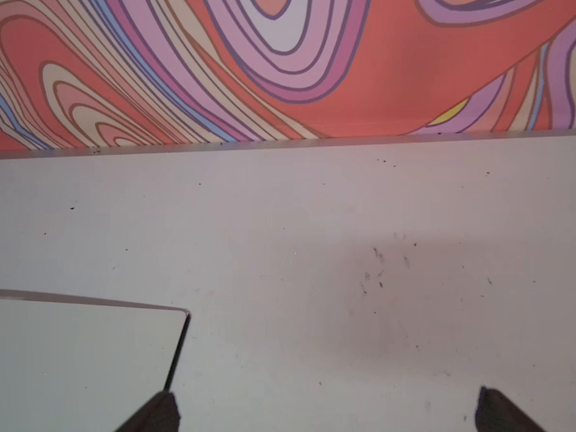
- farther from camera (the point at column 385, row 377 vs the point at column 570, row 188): the point at column 570, row 188
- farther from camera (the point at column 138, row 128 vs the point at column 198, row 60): the point at column 138, row 128
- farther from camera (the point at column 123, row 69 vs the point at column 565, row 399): the point at column 123, row 69
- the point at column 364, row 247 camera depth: 316mm
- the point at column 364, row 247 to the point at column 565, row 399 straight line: 188mm
